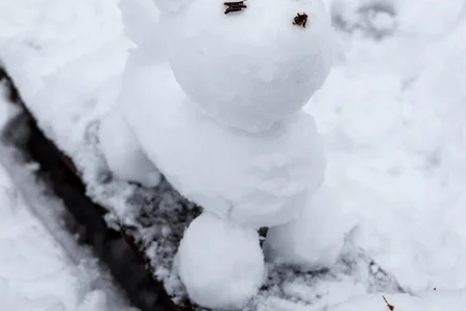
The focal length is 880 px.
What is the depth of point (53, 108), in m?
0.78
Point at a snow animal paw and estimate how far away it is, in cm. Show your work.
Location: (310, 235)
Endpoints: (275, 262), (341, 210)
Span in pixels = sqrt((341 - 275)**2 + (262 - 210)**2) = 84 px
True span ~ 6.4 cm
Distance = focal length * true span / span in pixels = 880 * 6.4 / 84 = 67.0 cm
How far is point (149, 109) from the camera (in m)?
0.64
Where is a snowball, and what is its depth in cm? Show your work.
Location: (221, 150)
Endpoints: (121, 96), (307, 196)
Span in pixels = sqrt((307 - 121)**2 + (196 - 96)**2) = 211 px
True span ~ 14.7 cm
Distance = focal length * true span / span in pixels = 880 * 14.7 / 211 = 61.3 cm
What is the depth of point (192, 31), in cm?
55.0
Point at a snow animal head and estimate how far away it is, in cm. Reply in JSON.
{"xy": [246, 39], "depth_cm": 53.1}
